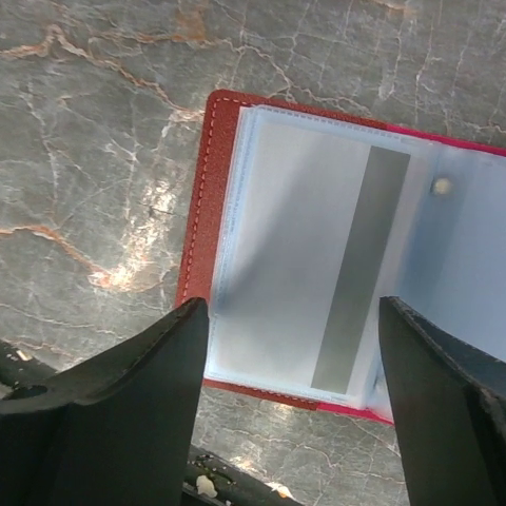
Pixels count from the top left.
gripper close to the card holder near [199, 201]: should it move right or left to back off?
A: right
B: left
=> A
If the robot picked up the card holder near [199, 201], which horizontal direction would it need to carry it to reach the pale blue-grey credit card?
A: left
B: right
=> B
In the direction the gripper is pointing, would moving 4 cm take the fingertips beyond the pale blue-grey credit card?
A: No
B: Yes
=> B
